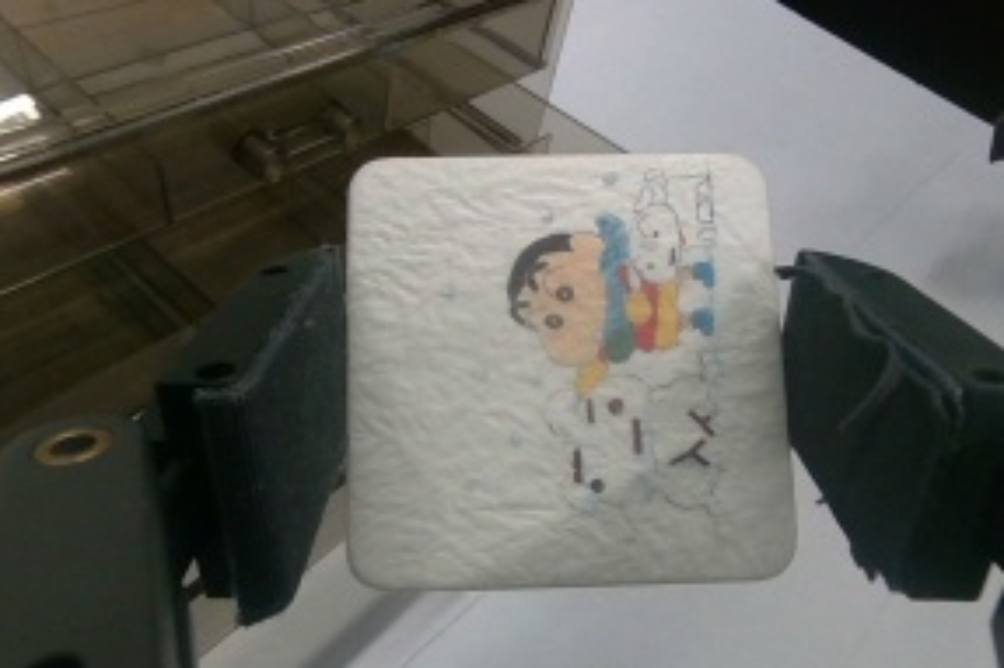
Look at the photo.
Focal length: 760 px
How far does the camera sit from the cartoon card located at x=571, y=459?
About 10.5 cm.
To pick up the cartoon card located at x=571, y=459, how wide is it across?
The cartoon card located at x=571, y=459: about 6.1 cm.
